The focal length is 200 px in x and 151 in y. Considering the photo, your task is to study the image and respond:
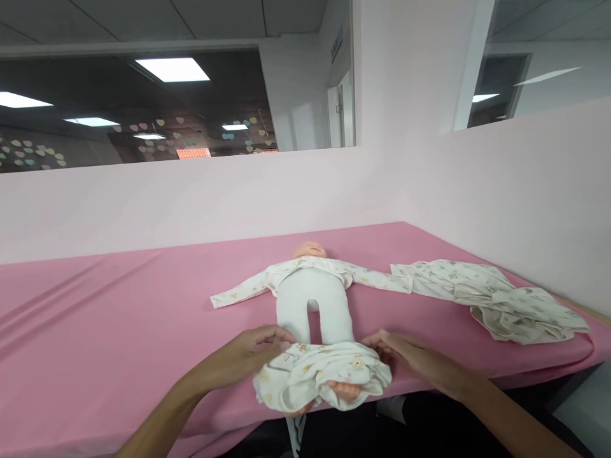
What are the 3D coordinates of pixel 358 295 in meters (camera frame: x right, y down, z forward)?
(0.131, 0.217, 0.498)

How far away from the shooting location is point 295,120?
1.938 meters

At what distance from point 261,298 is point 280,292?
0.104 meters

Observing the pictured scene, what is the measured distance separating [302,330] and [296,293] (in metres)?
0.102

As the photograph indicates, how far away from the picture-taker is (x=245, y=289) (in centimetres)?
54.0

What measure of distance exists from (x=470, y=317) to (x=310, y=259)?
365 mm

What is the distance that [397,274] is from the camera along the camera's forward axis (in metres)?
0.580

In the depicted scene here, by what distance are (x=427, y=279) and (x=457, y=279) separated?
6.5cm

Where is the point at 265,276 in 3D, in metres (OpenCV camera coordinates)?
(-0.106, 0.169, 0.539)

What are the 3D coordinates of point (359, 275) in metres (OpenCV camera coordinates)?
(0.147, 0.164, 0.541)

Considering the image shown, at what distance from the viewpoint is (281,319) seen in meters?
0.384

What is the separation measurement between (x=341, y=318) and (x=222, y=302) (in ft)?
1.049

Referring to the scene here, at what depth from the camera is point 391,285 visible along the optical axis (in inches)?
20.08

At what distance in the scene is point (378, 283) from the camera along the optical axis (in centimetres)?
51.8

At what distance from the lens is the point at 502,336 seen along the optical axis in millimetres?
352

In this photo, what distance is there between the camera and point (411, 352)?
27.1cm

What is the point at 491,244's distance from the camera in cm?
101.2
